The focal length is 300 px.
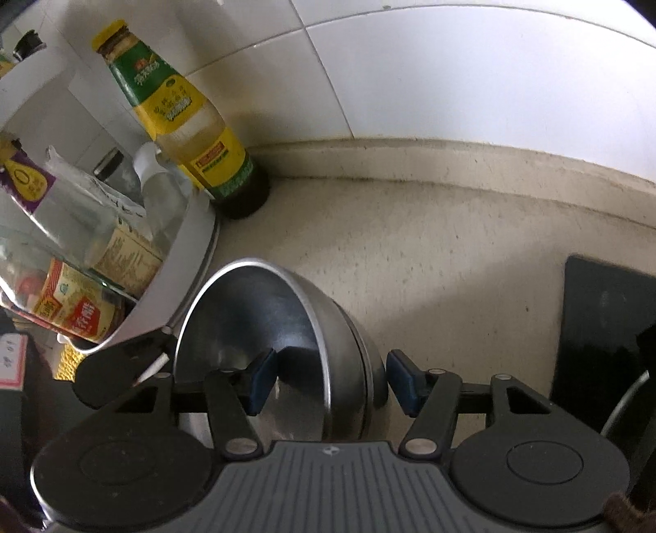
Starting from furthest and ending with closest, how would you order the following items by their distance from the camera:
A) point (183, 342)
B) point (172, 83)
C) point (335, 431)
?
point (172, 83) → point (183, 342) → point (335, 431)

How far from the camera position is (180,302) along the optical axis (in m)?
0.289

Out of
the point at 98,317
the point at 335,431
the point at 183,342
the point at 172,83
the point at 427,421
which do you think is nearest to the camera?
the point at 427,421

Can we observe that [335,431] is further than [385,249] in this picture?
No

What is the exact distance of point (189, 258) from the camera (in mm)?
288

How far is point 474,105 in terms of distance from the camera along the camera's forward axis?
0.611ft

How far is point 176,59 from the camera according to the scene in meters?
0.224

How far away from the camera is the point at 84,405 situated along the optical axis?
4.51 inches

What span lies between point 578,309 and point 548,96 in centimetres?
15.3

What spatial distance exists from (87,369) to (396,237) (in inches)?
9.75

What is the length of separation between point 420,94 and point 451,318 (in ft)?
0.569

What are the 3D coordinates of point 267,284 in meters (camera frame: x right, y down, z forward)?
(-0.035, 0.000, 0.166)

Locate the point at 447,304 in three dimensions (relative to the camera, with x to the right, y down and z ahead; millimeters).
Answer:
(84, 14, 210)

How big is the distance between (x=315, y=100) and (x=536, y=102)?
0.189 metres

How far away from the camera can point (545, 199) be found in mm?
213

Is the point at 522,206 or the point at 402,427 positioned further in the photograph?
the point at 522,206

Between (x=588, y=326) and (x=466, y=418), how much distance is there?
109 mm

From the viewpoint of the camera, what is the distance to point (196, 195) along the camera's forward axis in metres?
0.301

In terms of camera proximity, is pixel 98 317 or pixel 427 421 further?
pixel 98 317

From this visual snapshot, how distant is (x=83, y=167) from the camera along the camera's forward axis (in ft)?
1.199

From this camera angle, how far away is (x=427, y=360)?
0.645 ft

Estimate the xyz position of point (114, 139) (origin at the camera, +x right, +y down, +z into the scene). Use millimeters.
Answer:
(-382, -255, 393)

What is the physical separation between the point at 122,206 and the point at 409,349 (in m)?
0.359
